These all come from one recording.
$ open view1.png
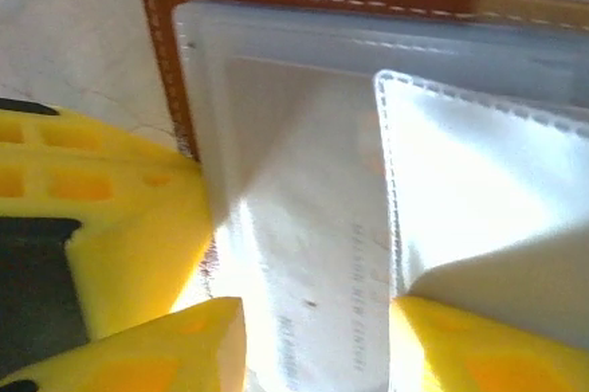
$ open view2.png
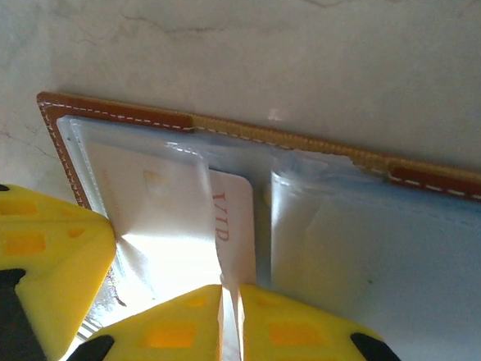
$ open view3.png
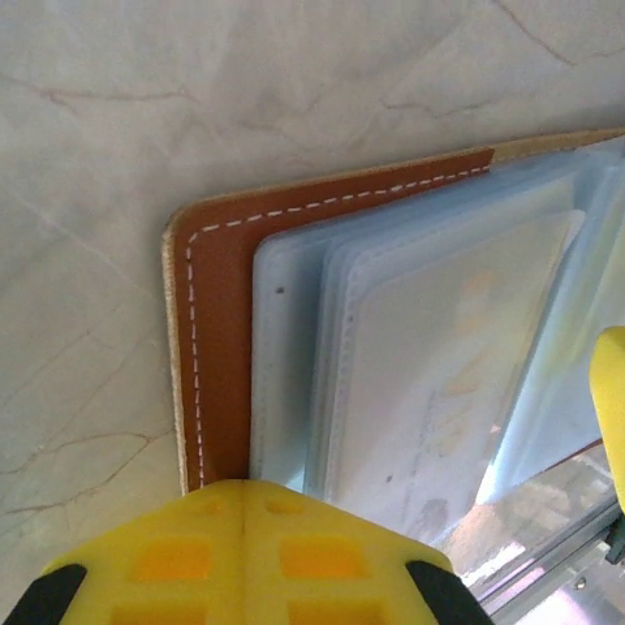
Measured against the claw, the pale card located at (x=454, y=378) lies right.
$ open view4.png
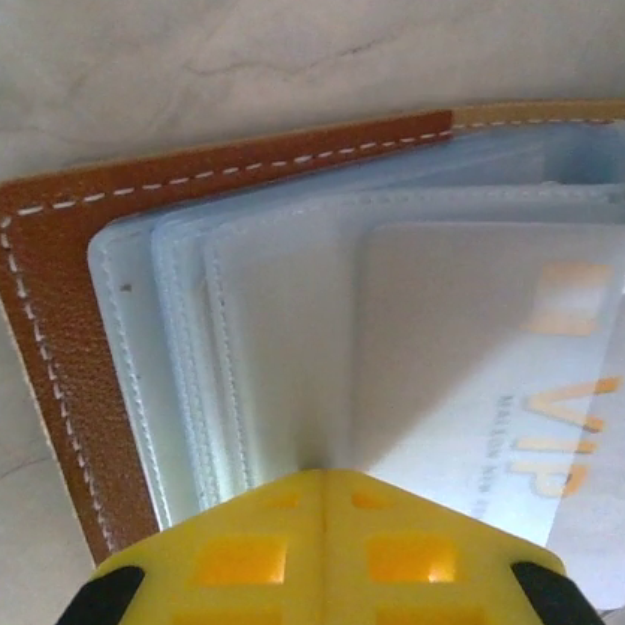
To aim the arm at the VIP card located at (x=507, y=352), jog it three centimetres to the right and three centimetres up.
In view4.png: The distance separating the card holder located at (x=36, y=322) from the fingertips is five centimetres.
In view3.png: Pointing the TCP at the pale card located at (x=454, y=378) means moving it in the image up.
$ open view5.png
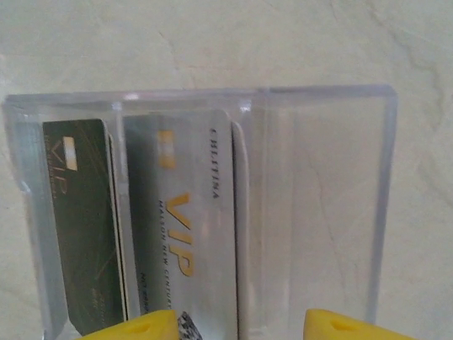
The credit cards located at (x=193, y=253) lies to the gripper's left.
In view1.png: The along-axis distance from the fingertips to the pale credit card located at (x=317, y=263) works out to one centimetre.
